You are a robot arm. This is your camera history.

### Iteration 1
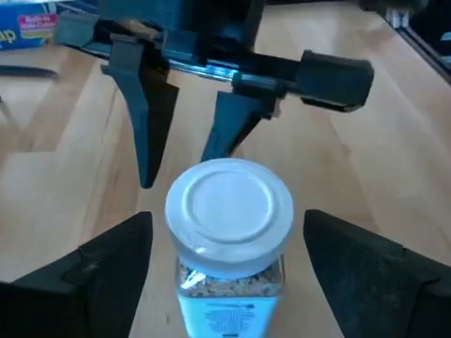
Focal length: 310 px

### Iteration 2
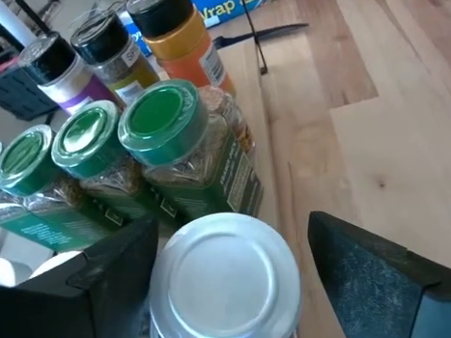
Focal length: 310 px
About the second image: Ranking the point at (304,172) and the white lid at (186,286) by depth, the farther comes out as the point at (304,172).
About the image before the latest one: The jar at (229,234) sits 9.3 cm from the camera.
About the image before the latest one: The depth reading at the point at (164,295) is 18.7 cm.
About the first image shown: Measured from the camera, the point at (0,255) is 20.2 cm away.
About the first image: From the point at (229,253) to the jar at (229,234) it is 0.6 cm.
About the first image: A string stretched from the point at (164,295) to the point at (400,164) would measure 21.8 cm.
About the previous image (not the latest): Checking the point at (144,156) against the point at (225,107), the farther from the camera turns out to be the point at (144,156).
